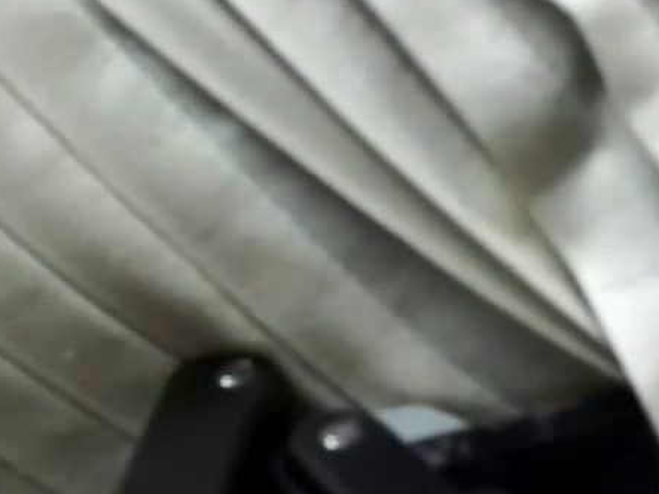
depth of pixel (226, 390): 11.5 centimetres
depth at pixel (121, 256): 11.5 centimetres
sensor-to-pixel (226, 320) distance: 11.7 centimetres
